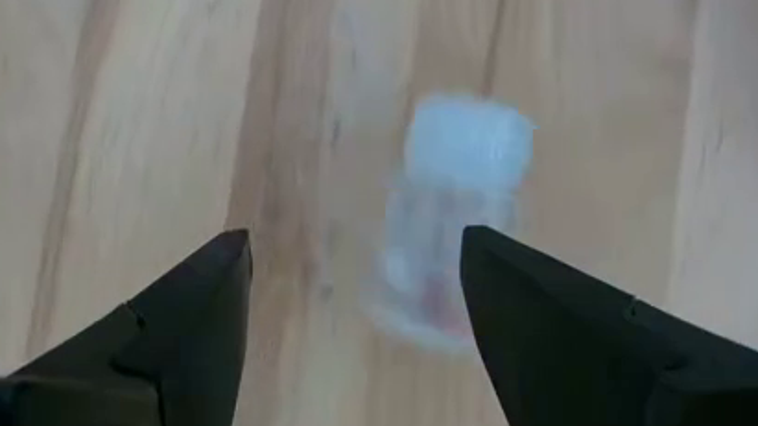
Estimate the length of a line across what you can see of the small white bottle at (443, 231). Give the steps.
Real size ≈ 7.5 cm
Endpoints: (411, 337), (483, 99)
Size in the image = √((483 − 411)² + (337 − 99)²) = 249 px
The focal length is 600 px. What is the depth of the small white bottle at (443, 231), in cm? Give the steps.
Depth = focal length × real size ÷ size in the image = 600 × 7.5 ÷ 249 = 18.1 cm
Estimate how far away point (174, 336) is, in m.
0.066
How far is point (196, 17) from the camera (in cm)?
17.1
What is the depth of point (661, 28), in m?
0.196
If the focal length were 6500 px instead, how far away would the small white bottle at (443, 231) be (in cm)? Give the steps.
Depth = focal length × real size ÷ size in the image = 6500 × 7.5 ÷ 249 = 195.8 cm
